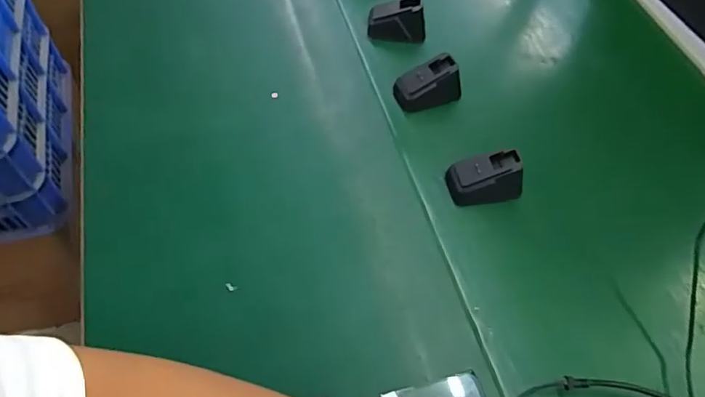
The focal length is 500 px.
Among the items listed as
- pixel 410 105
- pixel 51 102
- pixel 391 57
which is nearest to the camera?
pixel 410 105

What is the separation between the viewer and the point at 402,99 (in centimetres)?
53.1

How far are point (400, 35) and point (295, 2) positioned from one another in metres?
0.14

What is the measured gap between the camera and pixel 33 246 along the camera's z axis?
0.78 meters

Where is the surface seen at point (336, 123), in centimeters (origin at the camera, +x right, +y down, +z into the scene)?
(-1.7, -7.6, 51.1)

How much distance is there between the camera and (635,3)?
620 millimetres

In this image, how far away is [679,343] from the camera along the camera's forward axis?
16.24 inches

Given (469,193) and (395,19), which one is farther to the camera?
(395,19)

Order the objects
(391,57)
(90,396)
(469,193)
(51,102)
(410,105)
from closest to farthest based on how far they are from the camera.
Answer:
(90,396) < (469,193) < (410,105) < (391,57) < (51,102)

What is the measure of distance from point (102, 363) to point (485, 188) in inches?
13.12

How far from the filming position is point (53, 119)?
846mm

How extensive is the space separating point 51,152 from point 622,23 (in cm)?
84.4

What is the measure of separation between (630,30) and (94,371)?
2.118 feet

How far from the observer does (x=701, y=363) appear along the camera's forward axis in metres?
0.40

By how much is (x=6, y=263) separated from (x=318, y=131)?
571mm

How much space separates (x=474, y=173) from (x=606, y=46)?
0.936ft

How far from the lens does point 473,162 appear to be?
468 mm

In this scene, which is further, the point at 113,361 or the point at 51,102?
the point at 51,102

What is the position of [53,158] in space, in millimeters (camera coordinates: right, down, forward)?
(-481, -65, 807)

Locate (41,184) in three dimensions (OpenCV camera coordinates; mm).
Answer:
(-448, -20, 722)

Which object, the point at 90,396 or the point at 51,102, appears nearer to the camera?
the point at 90,396

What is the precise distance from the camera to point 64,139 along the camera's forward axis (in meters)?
0.88

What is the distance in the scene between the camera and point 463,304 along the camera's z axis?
0.42 m
